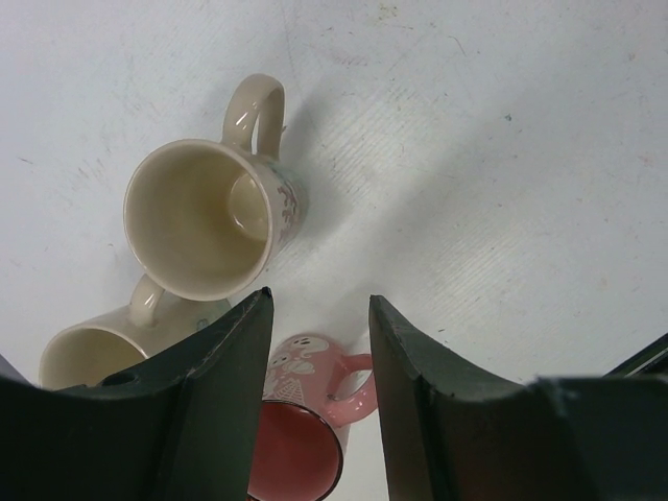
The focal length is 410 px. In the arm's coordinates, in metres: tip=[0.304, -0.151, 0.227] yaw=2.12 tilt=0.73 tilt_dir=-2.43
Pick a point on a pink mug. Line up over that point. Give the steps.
Pink mug: at (303, 433)
Spot straight below the gripper: (365, 234)
Gap right in the image ≈ -0.051 m
Gap up in the image ≈ -0.177 m
Image right, in the arm's axes = (cos(yaw), sin(yaw)) = (cos(2.12), sin(2.12)) = (-0.522, 0.853)
Image up, in the arm's axes = (-sin(yaw), cos(yaw)) = (-0.853, -0.522)
Move = gap right * image right + gap up * image up = -0.051 * (-0.522, 0.853) + (-0.177) * (-0.853, -0.522) = (0.178, 0.049) m
Target = tip + move = (0.304, -0.151) + (0.178, 0.049) = (0.482, -0.102) m
Distance to move = sqrt(0.178^2 + 0.049^2) = 0.185 m
Lined up already (within 0.02 m)? 0.185 >= 0.02, so no
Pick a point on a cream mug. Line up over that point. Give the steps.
Cream mug: at (212, 209)
Spot straight below the gripper: (365, 234)
Gap right in the image ≈ -0.119 m
Gap up in the image ≈ 0.022 m
Image right, in the arm's axes = (cos(yaw), sin(yaw)) = (cos(2.12), sin(2.12)) = (-0.522, 0.853)
Image up, in the arm's axes = (-sin(yaw), cos(yaw)) = (-0.853, -0.522)
Move = gap right * image right + gap up * image up = -0.119 * (-0.522, 0.853) + 0.022 * (-0.853, -0.522) = (0.043, -0.113) m
Target = tip + move = (0.304, -0.151) + (0.043, -0.113) = (0.347, -0.264) m
Distance to move = sqrt(0.043^2 + (-0.113)^2) = 0.121 m
Lined up already (within 0.02 m)? 0.121 >= 0.02, so no
